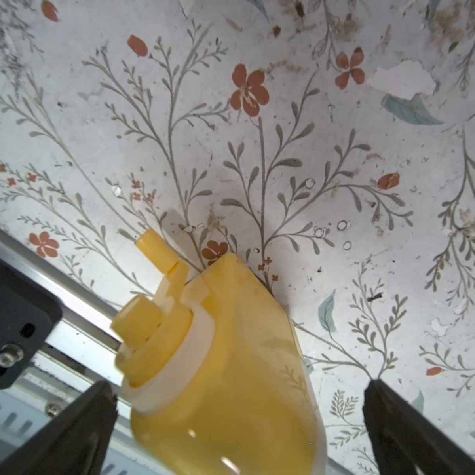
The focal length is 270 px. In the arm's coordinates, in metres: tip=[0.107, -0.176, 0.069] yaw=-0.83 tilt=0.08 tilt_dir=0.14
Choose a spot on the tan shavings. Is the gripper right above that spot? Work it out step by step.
Tan shavings: pixel (451, 20)
Going straight down, the gripper lands at: (238, 279)
Offset right in the picture ≈ 0.095 m
Offset up in the picture ≈ 0.119 m
Picture right, in the arm's axes = (cos(yaw), sin(yaw)) = (cos(-0.83), sin(-0.83)) = (0.675, -0.738)
Picture up, in the arm's axes = (-sin(yaw), cos(yaw)) = (0.738, 0.675)
Move = offset right × picture right + offset up × picture up = 0.095 × (0.675, -0.738) + 0.119 × (0.738, 0.675) = (0.152, 0.010) m
Goal = tip + move = (0.107, -0.176) + (0.152, 0.010) = (0.259, -0.166) m
Distance to move = √(0.152² + 0.010²) = 0.152 m
Lined up (within 0.02 m)? 0.152 ≥ 0.02, so no
